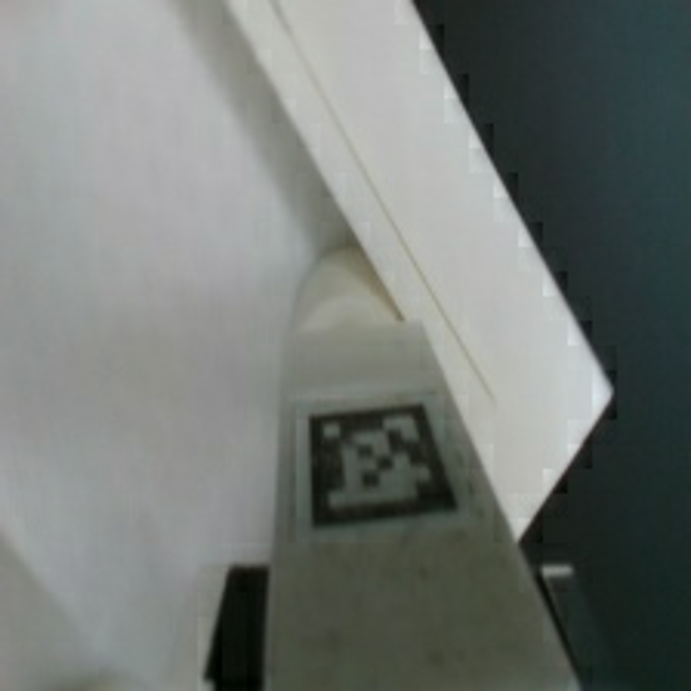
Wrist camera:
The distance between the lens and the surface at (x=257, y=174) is 13 centimeters.
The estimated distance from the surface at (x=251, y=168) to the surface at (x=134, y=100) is 3 centimeters.
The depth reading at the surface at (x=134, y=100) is 13 centimeters.
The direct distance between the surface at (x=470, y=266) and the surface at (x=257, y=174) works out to 6 centimeters.
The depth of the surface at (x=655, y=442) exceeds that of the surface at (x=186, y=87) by 2 centimeters.
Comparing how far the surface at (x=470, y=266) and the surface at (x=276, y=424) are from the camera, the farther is the surface at (x=276, y=424).
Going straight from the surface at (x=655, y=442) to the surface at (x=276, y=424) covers 11 centimeters.
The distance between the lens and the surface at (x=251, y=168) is 13 centimeters.
